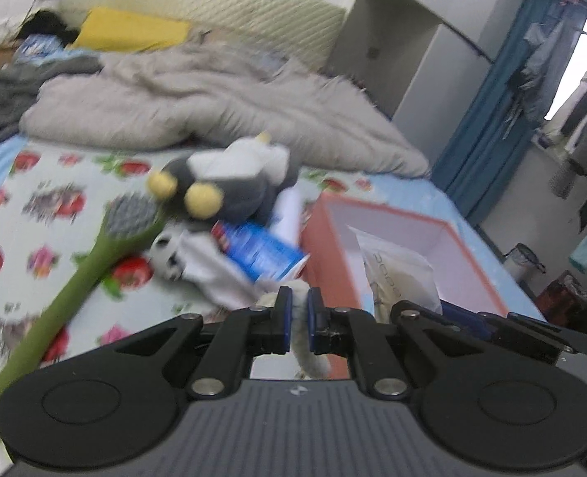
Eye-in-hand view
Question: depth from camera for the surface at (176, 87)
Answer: Approximately 70 centimetres.

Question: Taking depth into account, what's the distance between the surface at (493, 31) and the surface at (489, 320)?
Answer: Approximately 251 centimetres.

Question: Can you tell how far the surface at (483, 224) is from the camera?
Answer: Approximately 228 centimetres.

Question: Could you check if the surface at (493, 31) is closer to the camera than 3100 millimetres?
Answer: Yep.

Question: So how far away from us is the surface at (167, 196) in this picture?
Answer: Approximately 47 centimetres.

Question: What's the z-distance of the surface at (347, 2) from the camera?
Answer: Approximately 168 centimetres.

